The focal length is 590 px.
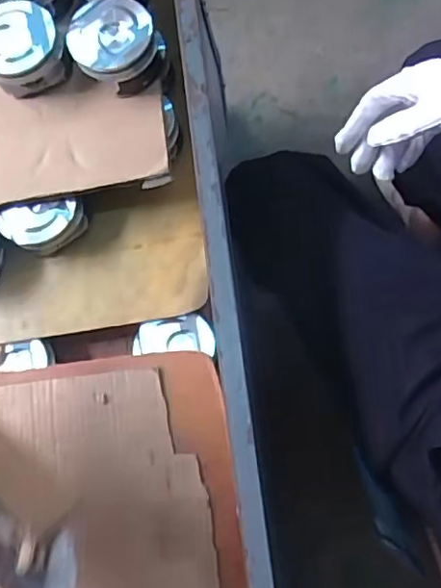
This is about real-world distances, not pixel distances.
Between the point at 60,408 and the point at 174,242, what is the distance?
0.679 ft

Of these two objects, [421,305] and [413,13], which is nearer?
[421,305]

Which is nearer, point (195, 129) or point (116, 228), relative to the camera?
point (195, 129)

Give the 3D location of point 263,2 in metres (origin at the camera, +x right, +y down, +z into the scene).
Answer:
(0.094, -0.643, 1.239)

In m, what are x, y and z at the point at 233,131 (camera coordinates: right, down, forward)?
(0.027, -0.340, 1.200)

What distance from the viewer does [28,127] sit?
61.8 cm

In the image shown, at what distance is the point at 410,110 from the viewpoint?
423mm

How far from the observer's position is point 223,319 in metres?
0.466

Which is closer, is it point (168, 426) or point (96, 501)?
point (96, 501)

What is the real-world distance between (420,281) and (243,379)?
0.757ft

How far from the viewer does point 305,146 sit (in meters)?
1.167

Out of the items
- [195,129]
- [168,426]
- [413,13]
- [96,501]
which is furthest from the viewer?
[413,13]

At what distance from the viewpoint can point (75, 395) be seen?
621 mm

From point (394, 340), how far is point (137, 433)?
27.1 centimetres

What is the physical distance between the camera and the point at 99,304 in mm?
640

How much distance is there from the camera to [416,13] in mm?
1168

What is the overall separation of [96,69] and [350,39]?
2.644ft

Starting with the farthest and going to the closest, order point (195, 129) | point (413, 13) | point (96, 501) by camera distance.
1. point (413, 13)
2. point (96, 501)
3. point (195, 129)

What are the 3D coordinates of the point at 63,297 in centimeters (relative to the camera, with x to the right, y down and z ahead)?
(-17.0, 0.3, 65.1)

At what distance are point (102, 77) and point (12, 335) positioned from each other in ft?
0.941

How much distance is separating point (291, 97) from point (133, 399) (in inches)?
32.46

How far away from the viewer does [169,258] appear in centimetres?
64.1

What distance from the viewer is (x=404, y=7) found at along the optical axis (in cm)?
116.8
